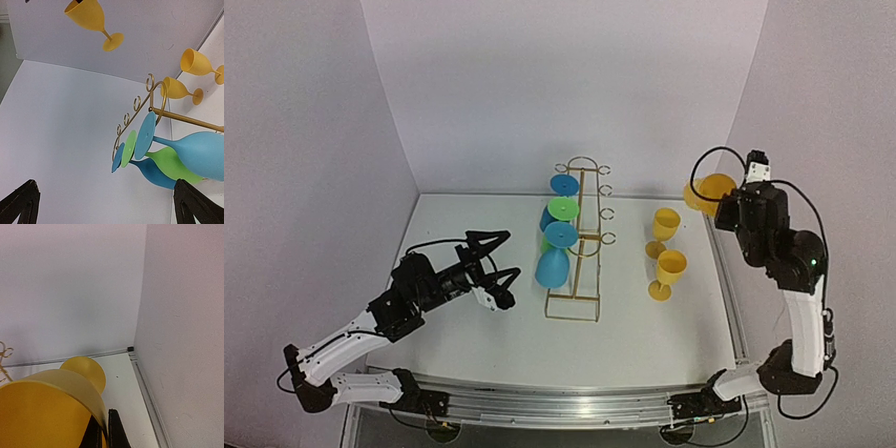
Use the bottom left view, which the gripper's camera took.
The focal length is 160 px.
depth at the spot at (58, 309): 60.5 cm
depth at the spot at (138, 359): 79.3 cm
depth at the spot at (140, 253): 52.3 cm
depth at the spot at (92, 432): 6.7 cm
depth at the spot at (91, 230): 43.5 cm
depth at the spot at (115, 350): 83.1 cm
